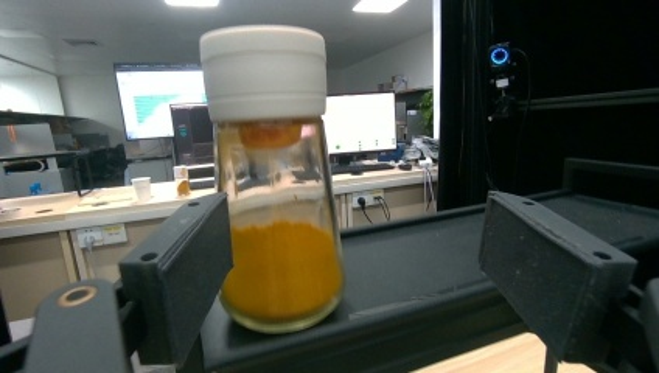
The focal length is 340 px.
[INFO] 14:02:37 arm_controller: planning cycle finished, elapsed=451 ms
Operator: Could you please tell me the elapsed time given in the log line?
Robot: 451 ms
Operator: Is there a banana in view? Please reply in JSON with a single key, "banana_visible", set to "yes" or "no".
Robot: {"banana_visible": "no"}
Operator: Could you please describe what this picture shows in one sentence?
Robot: A glass jar with a white lid, partly filled with orange-yellow powder, stands between the dark jaws of a gripper, with desks and lit monitors in the background.
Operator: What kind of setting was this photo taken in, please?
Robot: An office or lab room
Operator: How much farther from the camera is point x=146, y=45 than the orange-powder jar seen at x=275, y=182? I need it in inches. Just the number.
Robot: 182.2
